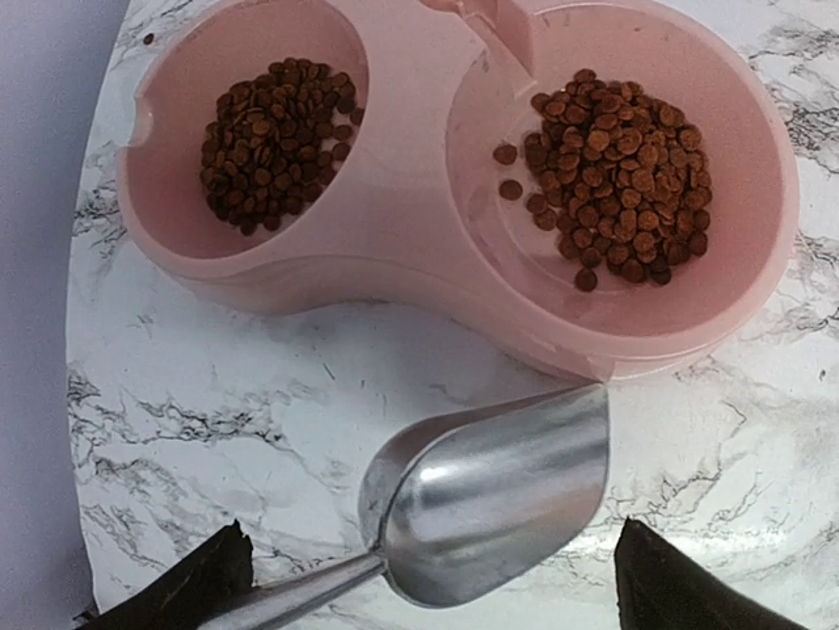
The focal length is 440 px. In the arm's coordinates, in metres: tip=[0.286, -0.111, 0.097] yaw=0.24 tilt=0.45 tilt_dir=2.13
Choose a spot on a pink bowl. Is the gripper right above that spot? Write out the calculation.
Pink bowl: pixel (412, 223)
Where the gripper would land: (441, 524)
Gap right in the image ~ -0.011 m
Gap up in the image ~ 0.085 m
Image right, in the arm's axes = (cos(yaw), sin(yaw)) = (cos(0.24), sin(0.24)) = (0.971, 0.238)
Image up, in the arm's axes = (-sin(yaw), cos(yaw)) = (-0.238, 0.971)
Move = gap right * image right + gap up * image up = -0.011 * (0.971, 0.238) + 0.085 * (-0.238, 0.971) = (-0.031, 0.080) m
Target = tip + move = (0.286, -0.111) + (-0.031, 0.080) = (0.255, -0.031) m
Distance to move = sqrt((-0.031)**2 + 0.080**2) = 0.086 m
Lined up (within 0.02 m)? 0.086 >= 0.02, so no
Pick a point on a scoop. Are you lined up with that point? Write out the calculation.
Scoop: pixel (476, 492)
Where the gripper would land: (441, 524)
Gap right in the image ~ 0.009 m
Gap up in the image ~ 0.008 m
Image right, in the arm's axes = (cos(yaw), sin(yaw)) = (cos(0.24), sin(0.24)) = (0.971, 0.238)
Image up, in the arm's axes = (-sin(yaw), cos(yaw)) = (-0.238, 0.971)
Move = gap right * image right + gap up * image up = 0.009 * (0.971, 0.238) + 0.008 * (-0.238, 0.971) = (0.007, 0.010) m
Target = tip + move = (0.286, -0.111) + (0.007, 0.010) = (0.293, -0.101) m
Distance to move = sqrt(0.007**2 + 0.010**2) = 0.012 m
Lined up (within 0.02 m)? 0.012 < 0.02, so yes
